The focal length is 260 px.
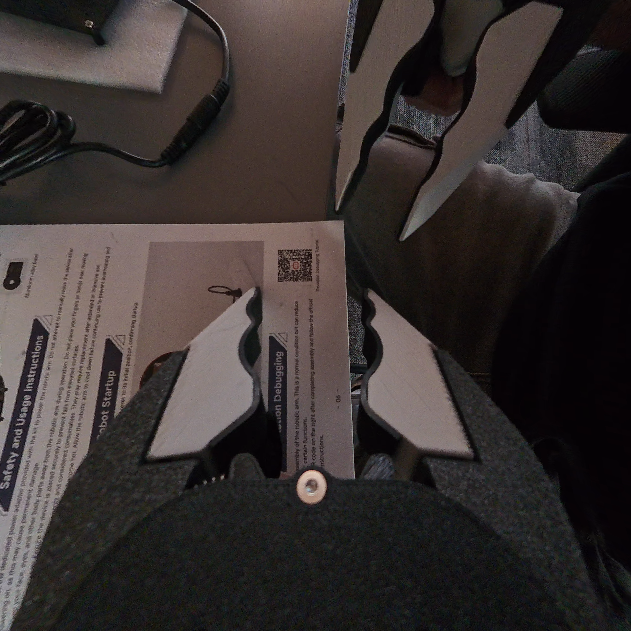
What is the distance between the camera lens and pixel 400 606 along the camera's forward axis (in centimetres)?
3.8

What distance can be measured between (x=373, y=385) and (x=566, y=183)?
1.416 meters

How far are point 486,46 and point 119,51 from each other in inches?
9.16

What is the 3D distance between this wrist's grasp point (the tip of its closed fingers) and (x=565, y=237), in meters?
0.265

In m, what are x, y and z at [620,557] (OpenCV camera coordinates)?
(0.231, 0.184, 0.201)

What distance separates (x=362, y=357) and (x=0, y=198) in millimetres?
716

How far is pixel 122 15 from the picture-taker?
19.2 cm

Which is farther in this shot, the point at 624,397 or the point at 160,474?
the point at 624,397

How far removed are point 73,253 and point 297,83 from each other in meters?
0.186

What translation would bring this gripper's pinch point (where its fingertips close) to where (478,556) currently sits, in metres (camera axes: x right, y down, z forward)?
(0.026, 0.054, -0.110)

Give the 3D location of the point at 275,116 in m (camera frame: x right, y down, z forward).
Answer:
(-0.027, -0.137, 0.183)

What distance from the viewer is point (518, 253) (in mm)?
274

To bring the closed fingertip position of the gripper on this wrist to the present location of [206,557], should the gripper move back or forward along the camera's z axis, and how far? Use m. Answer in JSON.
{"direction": "back", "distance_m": 0.110}

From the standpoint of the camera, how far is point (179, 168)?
17.2cm

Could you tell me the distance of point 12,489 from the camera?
4.98 inches

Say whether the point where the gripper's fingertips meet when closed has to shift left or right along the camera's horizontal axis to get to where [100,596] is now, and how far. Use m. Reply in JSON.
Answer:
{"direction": "left", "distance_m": 0.032}

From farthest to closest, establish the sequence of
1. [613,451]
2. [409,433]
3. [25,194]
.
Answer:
[613,451]
[25,194]
[409,433]

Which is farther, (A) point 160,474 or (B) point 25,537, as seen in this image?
(B) point 25,537

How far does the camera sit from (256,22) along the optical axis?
20.0cm

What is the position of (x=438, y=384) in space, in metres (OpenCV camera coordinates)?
(0.037, 0.020, 0.079)

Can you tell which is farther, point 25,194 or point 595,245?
point 595,245

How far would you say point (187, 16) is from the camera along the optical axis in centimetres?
19.9

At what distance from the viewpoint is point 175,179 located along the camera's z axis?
0.557 ft

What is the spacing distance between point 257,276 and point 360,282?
0.639 ft

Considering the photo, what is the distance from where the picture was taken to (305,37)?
0.652 feet

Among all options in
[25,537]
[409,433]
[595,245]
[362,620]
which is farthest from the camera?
[595,245]

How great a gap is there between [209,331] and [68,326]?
10.7 cm
